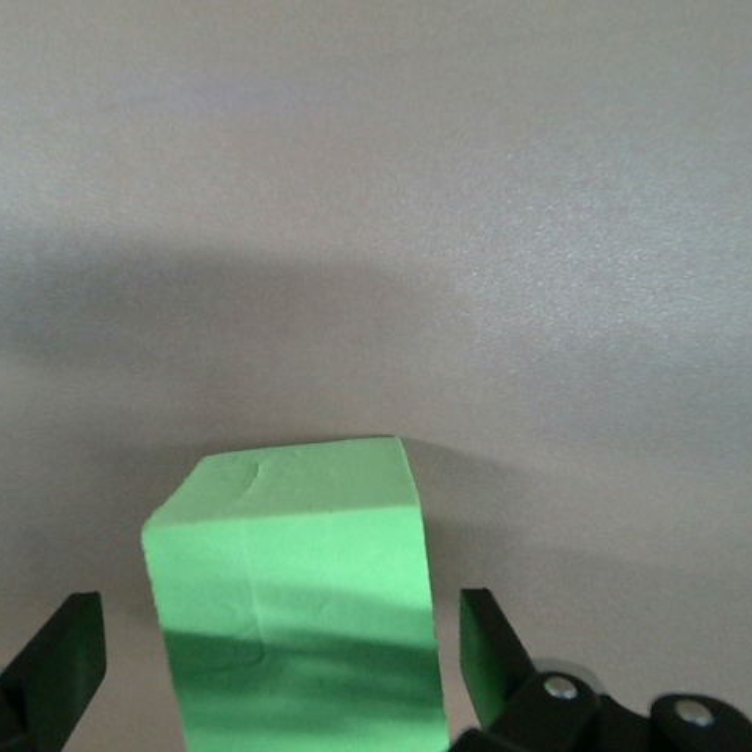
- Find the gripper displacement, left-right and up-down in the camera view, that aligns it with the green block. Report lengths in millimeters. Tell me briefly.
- 3mm to the right and 27mm up.
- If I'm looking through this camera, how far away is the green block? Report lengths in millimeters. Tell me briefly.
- Somewhere near 126mm.
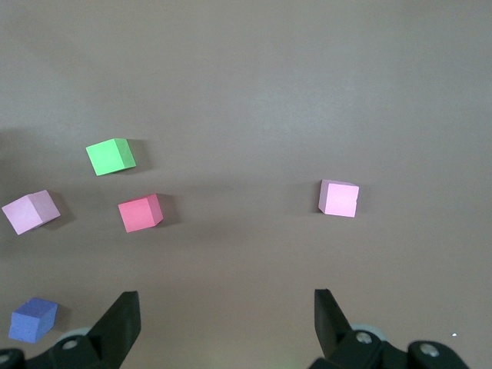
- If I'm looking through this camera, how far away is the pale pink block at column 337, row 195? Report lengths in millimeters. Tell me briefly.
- Somewhere near 572mm.
